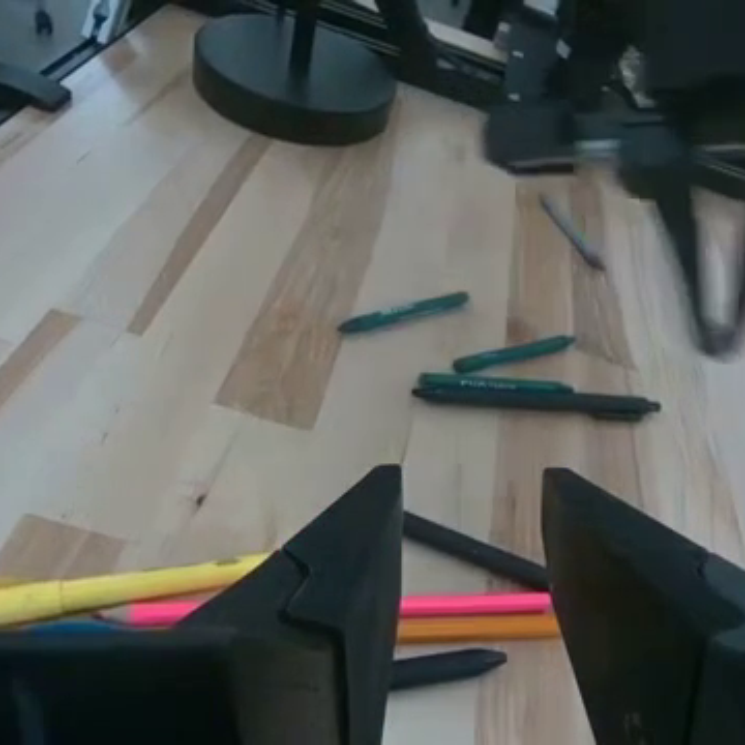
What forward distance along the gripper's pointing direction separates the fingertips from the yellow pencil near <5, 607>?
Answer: 7.6 cm
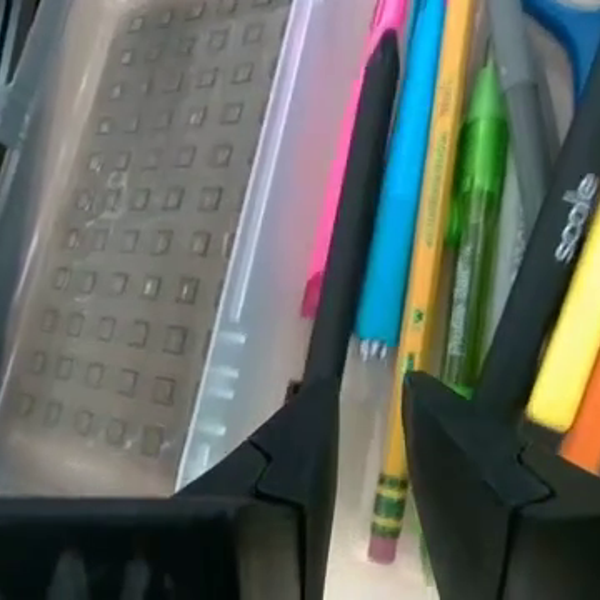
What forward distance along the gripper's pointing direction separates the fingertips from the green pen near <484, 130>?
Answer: 4.4 cm
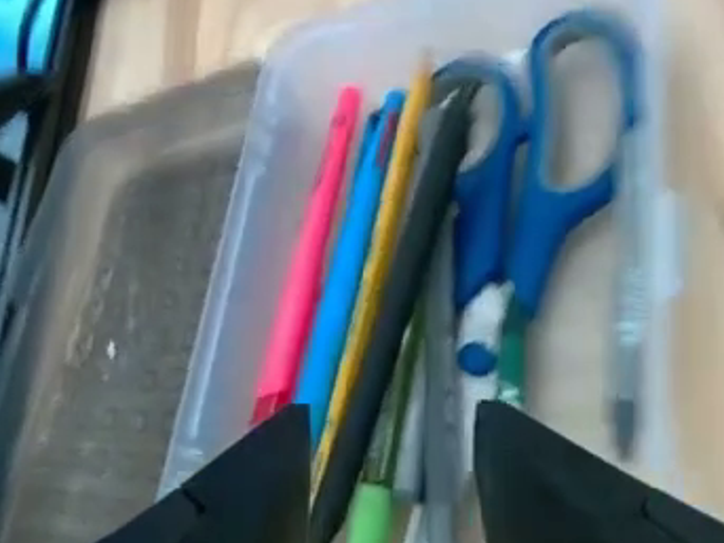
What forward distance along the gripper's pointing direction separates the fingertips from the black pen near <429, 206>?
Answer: 10.7 cm
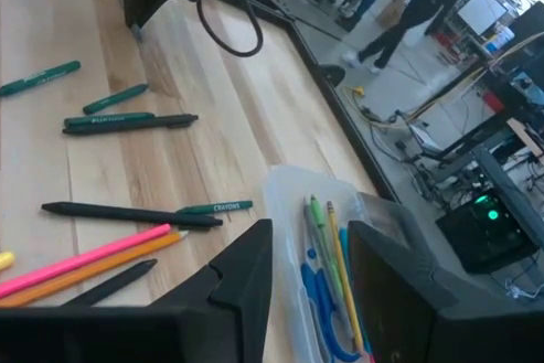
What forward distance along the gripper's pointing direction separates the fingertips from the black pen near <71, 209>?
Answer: 13.3 cm
